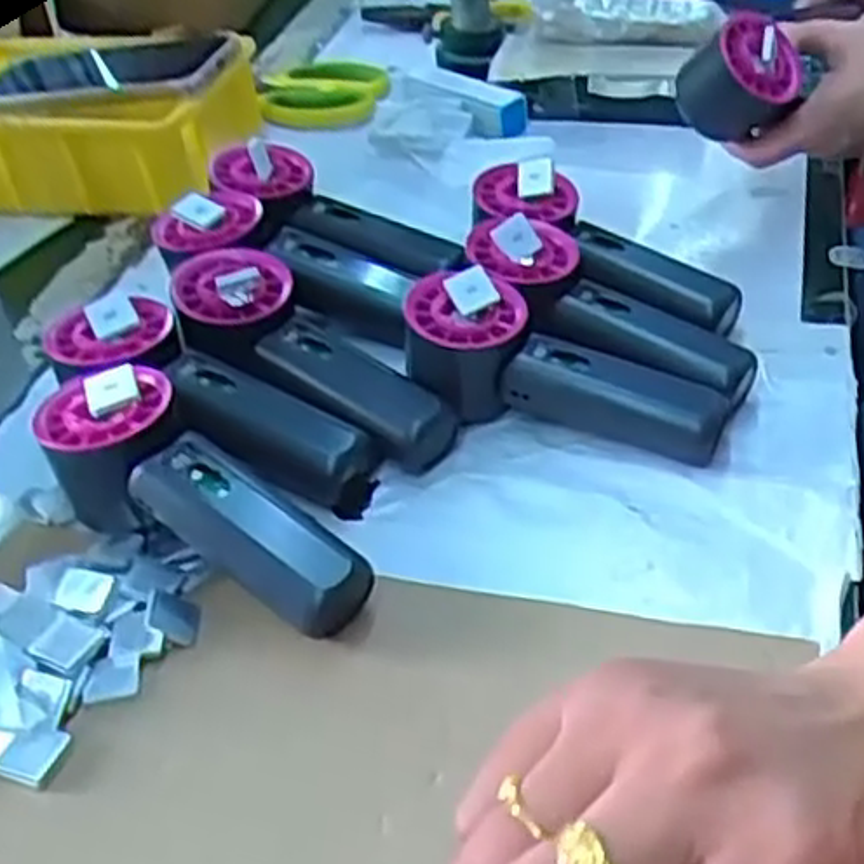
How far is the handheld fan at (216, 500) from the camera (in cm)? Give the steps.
Edge pixels: (60, 387), (331, 637)
Actual size ≈ 15.0 cm
Apparent size = √((331 − 60)² + (637 − 387)²) = 369 px
Focal length ≈ 1160 px
Depth = focal length × actual size ÷ apparent size = 1160 × 15.0 ÷ 369 = 47.2 cm
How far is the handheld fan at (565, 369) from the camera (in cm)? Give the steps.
Edge pixels: (402, 305), (707, 464)
Actual size ≈ 16.1 cm
Apparent size = √((707 − 402)² + (464 − 305)²) = 344 px
Depth = focal length × actual size ÷ apparent size = 1160 × 16.1 ÷ 344 = 54.3 cm
